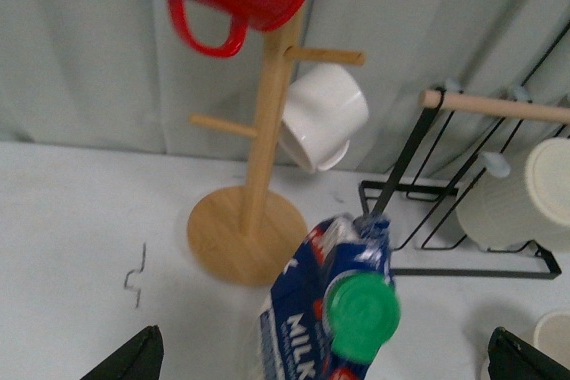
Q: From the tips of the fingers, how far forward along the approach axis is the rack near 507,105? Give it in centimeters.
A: The approach depth from the fingertips to the rack near 507,105 is about 27.2 cm.
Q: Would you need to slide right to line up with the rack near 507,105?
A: Yes.
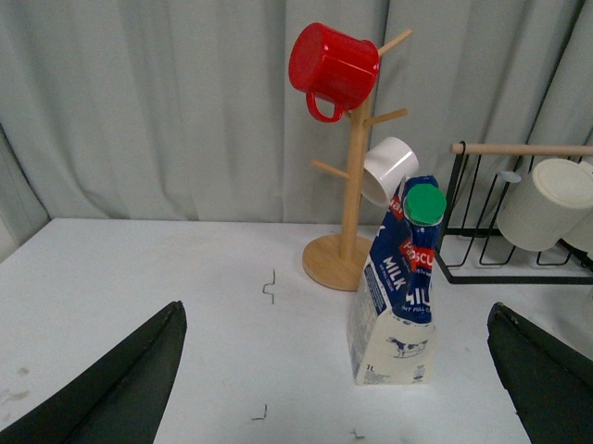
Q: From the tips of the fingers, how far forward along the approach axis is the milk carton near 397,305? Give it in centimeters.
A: The approach depth from the fingertips to the milk carton near 397,305 is about 15.7 cm.
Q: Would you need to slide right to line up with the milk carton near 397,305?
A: Yes.
